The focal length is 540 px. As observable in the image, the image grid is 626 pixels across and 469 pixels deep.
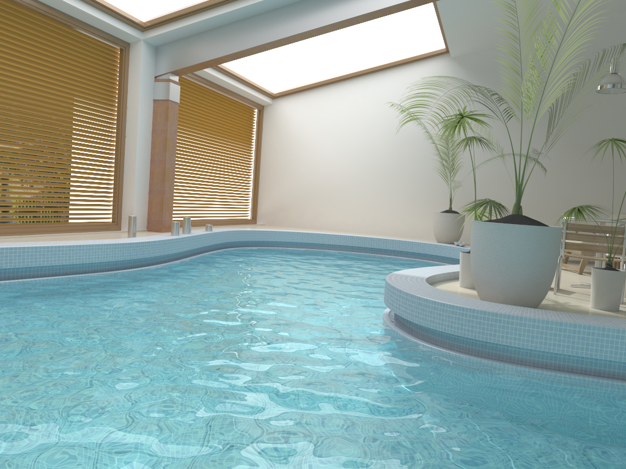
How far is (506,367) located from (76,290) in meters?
3.73

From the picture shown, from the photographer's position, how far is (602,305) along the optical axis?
4340mm

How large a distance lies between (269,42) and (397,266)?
4045mm

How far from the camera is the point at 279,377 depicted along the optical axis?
2.95 metres

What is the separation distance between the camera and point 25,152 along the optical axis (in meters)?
7.27

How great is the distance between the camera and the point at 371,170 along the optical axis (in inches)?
509

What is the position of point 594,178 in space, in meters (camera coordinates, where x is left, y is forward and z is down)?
(-5.94, 11.43, -1.19)

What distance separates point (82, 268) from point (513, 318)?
4.50 meters

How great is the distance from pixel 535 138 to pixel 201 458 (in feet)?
37.6

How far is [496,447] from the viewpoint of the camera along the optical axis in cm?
226

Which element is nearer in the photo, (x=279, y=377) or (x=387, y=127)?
(x=279, y=377)

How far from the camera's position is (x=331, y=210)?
43.5 ft

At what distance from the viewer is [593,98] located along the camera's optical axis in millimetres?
11377

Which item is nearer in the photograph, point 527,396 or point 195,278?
point 527,396

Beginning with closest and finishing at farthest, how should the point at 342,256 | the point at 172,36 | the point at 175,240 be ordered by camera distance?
1. the point at 175,240
2. the point at 172,36
3. the point at 342,256

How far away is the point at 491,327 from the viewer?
139 inches

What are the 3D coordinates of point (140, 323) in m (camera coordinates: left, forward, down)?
(1.24, 3.90, 0.64)

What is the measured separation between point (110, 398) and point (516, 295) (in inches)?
112

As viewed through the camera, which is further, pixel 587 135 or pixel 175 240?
pixel 587 135

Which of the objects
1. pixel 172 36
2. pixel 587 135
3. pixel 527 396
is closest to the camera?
pixel 527 396

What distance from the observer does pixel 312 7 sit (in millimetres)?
8070

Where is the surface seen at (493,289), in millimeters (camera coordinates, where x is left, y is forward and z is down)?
(-1340, 4021, 406)

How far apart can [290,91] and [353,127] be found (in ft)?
5.99
